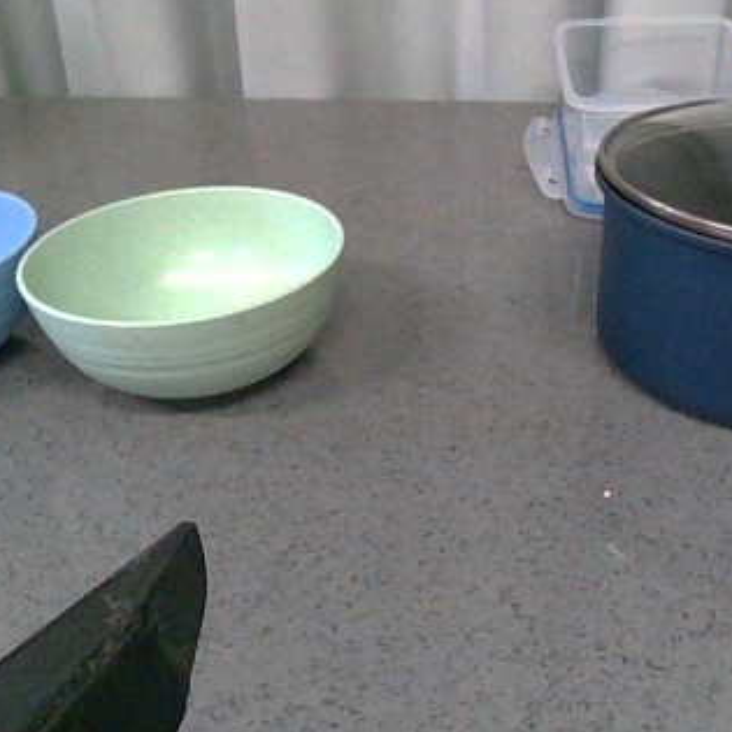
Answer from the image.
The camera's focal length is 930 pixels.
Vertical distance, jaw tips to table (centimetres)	15
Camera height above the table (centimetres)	23
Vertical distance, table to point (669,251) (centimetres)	7
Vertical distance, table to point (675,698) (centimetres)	0
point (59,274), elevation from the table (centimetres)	4
